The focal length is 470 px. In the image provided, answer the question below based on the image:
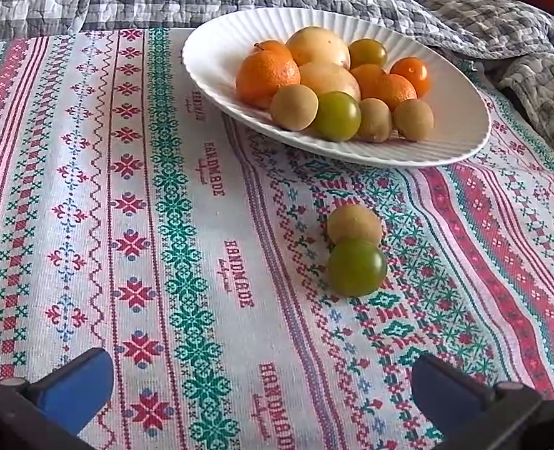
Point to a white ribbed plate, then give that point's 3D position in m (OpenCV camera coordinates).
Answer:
(458,134), at (0.118, -0.060, 0.282)

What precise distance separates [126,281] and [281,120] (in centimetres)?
11.7

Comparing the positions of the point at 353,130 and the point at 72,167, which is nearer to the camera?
the point at 72,167

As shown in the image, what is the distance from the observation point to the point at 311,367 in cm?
18.8

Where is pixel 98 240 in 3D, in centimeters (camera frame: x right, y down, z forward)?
(-8.6, 0.7, 21.4)

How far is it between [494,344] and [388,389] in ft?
0.216

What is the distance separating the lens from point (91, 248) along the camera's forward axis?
0.210 m

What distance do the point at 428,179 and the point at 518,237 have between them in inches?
2.81

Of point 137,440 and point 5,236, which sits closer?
point 137,440

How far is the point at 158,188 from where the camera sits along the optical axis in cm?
24.7

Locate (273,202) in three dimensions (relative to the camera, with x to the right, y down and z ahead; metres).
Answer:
(-0.002, -0.012, 0.252)

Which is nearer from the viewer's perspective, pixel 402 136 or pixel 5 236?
pixel 5 236

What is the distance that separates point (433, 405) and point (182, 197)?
6.73 inches

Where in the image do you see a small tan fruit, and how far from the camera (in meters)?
(353, 224), 0.228 meters

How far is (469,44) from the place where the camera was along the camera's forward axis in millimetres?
424

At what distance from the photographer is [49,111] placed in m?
0.270

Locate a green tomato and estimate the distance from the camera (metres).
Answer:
(356, 266), 0.211 metres

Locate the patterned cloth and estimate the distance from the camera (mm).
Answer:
(165, 259), 216 mm

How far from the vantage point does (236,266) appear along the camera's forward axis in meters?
0.222

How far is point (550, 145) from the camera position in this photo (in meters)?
0.381

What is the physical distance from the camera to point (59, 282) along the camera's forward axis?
189 millimetres
